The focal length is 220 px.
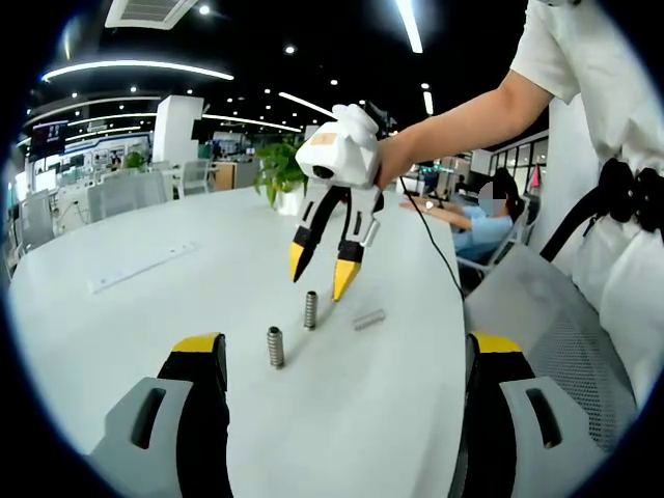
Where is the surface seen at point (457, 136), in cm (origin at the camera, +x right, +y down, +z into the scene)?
(15.2, -14.1, 23.5)

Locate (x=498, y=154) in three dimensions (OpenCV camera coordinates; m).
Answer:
(4.410, -2.517, 4.631)

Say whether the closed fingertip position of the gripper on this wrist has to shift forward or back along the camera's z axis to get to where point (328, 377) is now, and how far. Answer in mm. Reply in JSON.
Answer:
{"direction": "forward", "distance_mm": 96}

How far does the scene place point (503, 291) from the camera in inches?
11.34

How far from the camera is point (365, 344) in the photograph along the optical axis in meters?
0.266

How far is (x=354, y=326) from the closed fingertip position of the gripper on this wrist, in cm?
18.9

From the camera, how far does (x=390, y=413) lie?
17.2 cm

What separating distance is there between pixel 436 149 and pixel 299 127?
6.855 metres

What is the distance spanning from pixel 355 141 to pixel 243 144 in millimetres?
6842

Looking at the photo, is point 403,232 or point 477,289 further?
point 403,232

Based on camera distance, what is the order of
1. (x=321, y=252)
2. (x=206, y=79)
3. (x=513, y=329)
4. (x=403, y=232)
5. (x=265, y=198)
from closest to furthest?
(x=513, y=329) < (x=321, y=252) < (x=403, y=232) < (x=265, y=198) < (x=206, y=79)

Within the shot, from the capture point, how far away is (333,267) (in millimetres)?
460

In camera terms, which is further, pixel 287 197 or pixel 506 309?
pixel 287 197

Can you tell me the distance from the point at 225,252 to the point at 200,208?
46.3 centimetres

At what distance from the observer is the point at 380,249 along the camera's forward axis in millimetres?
579

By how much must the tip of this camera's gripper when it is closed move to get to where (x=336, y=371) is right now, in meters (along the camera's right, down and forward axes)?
(-0.009, 0.088, 0.105)

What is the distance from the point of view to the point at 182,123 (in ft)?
12.876

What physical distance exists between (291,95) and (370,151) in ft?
19.280

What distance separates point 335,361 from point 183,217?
2.316 ft

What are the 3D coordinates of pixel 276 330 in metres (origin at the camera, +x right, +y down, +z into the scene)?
(-0.063, 0.084, 0.196)

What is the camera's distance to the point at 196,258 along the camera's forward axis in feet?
1.299

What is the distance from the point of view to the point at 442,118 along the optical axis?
237mm

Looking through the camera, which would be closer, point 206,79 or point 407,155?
point 407,155

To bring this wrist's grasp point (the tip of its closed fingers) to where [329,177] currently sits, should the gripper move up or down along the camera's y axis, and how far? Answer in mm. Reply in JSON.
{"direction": "up", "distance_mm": 124}

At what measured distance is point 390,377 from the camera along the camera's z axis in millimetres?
218

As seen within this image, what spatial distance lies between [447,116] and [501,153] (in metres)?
6.464

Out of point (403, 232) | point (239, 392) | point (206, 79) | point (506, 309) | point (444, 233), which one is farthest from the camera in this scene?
point (206, 79)
